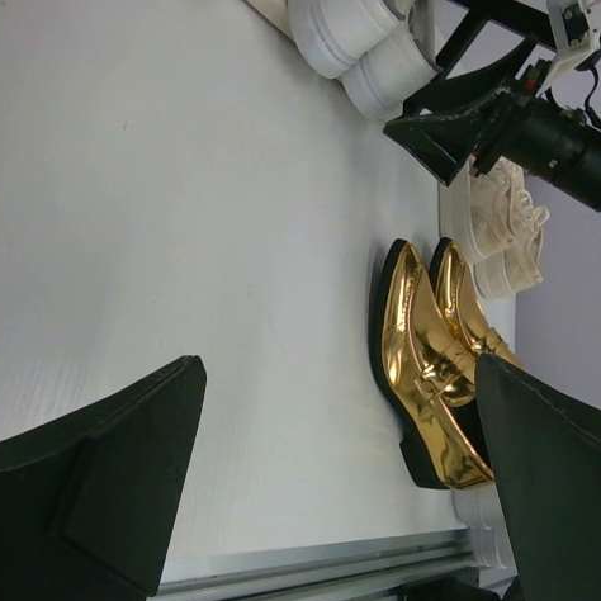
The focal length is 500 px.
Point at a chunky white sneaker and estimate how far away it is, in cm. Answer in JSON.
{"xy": [400, 65], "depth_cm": 44.9}
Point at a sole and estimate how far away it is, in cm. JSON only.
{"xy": [417, 458], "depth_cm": 55.1}
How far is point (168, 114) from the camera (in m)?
0.352
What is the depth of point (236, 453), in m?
0.376
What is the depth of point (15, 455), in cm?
7.6
